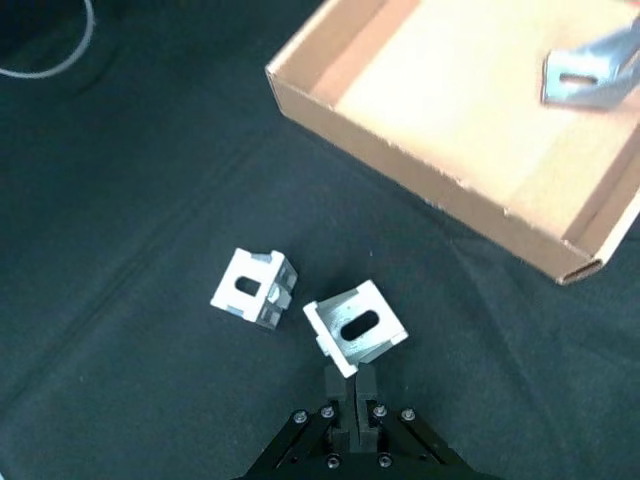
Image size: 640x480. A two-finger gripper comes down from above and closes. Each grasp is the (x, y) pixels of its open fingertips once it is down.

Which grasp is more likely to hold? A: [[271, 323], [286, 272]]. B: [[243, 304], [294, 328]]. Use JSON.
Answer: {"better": "B", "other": "too_narrow"}

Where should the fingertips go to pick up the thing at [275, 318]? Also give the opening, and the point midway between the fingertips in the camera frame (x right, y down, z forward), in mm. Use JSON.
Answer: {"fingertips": [[256, 286], [302, 308]], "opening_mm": 28, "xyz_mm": [-21, 30, 211]}

